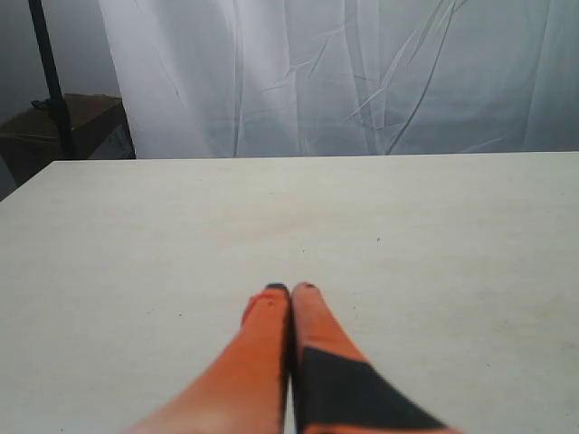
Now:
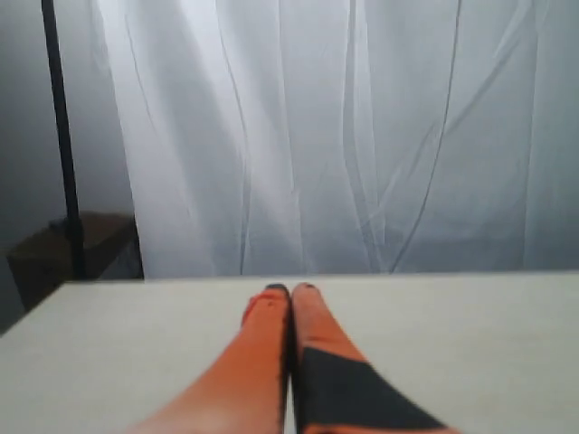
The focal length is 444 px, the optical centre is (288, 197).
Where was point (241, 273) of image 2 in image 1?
[235, 155]
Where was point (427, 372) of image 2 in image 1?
[420, 245]
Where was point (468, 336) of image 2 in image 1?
[462, 213]
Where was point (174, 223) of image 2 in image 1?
[163, 103]
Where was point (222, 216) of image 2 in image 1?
[213, 96]
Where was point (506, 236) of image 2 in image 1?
[509, 118]
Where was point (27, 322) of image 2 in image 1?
[20, 199]
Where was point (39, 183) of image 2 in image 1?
[16, 59]
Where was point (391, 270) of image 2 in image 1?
[389, 151]
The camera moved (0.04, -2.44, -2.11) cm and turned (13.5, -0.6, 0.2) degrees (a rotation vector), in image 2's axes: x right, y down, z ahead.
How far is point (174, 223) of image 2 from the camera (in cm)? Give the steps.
In image 1: (163, 103)
Lens distortion: small
Corrected for the turn = (163, 103) rotated by (-13.5, 0.6, -0.2) degrees = (170, 210)
Shift in y = 210 - 223 = -13 px
Pixels from centre = 210 - 197 = 13 px
Depth = (focal length × move down - pixels from centre × move ahead) / shift = (444 × (-2.44) - 13 × (-2.11)) / (-13) = (-1083.36 - (-27.43)) / (-13) = -1055.93 / (-13) = 81.2 cm
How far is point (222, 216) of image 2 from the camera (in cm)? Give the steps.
In image 1: (213, 96)
Lens distortion: small
Corrected for the turn = (213, 96) rotated by (-13.5, 0.6, -0.2) degrees = (219, 203)
Shift in y = 203 - 216 = -13 px
Pixels from centre = 203 - 197 = 6 px
Depth = (focal length × move down - pixels from centre × move ahead) / shift = (444 × (-2.44) - 6 × (-2.11)) / (-13) = (-1083.36 - (-12.66)) / (-13) = -1070.7 / (-13) = 82.4 cm
